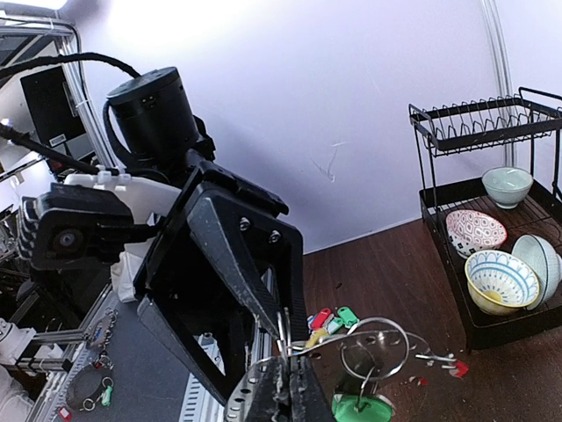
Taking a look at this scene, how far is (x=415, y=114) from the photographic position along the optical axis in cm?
52.9

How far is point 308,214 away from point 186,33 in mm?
516

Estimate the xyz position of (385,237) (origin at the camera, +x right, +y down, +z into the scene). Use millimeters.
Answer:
(228, 68, 645)

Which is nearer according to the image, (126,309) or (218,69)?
(218,69)

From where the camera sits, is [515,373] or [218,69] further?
[218,69]

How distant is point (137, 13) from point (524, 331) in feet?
2.992

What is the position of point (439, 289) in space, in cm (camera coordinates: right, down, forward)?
(26.8, 14.2, 45.7)

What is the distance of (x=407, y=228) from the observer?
2.119 feet

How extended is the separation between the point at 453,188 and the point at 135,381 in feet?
2.618

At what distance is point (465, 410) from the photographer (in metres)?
0.262

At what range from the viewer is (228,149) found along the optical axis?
0.667m

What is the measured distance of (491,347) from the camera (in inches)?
12.57

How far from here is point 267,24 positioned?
0.547m

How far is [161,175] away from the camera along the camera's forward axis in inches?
7.78

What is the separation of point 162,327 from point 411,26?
28.05 inches

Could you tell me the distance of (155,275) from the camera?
0.152m

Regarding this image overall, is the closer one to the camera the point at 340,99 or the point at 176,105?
the point at 176,105
